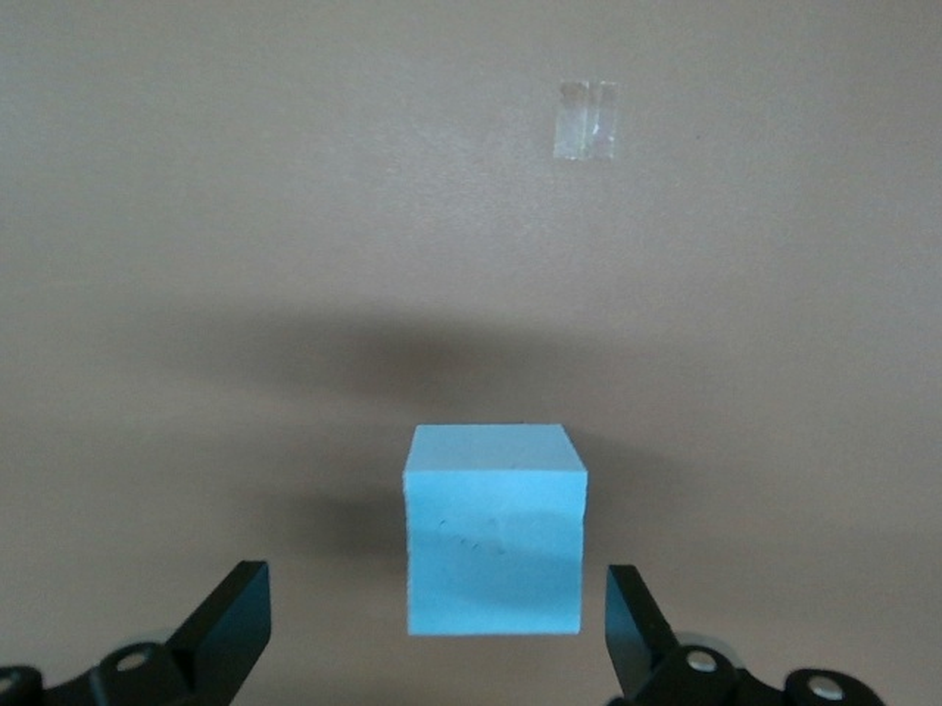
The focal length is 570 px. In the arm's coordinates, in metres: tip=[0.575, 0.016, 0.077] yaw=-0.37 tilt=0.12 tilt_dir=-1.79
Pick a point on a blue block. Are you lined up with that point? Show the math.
Blue block: pixel (495, 491)
Spot straight below the gripper: (443, 525)
Gap right in the image ≈ 0.017 m
Gap up in the image ≈ 0.011 m
Image right, in the arm's axes = (cos(yaw), sin(yaw)) = (cos(-0.37), sin(-0.37)) = (0.932, -0.362)
Image up, in the arm's axes = (-sin(yaw), cos(yaw)) = (0.362, 0.932)
Move = gap right * image right + gap up * image up = 0.017 * (0.932, -0.362) + 0.011 * (0.362, 0.932) = (0.020, 0.004) m
New position = tip + move = (0.575, 0.016) + (0.020, 0.004) = (0.595, 0.020) m
Distance to move = sqrt(0.020^2 + 0.004^2) = 0.02040 m
Lined up (within 0.02 m)? 0.02040 >= 0.02, so no
